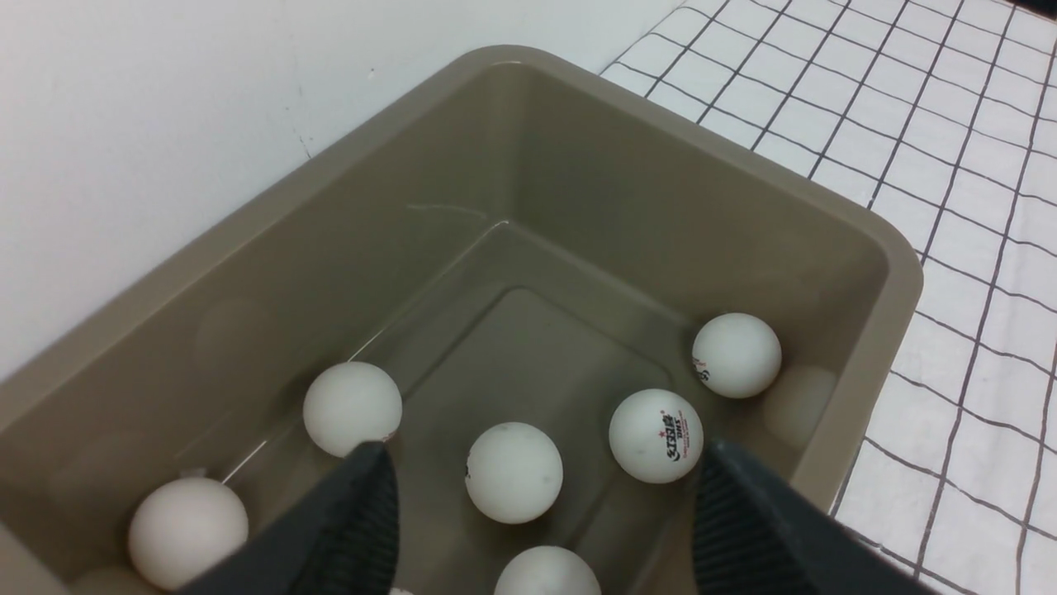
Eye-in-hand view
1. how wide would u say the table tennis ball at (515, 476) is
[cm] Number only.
3.9
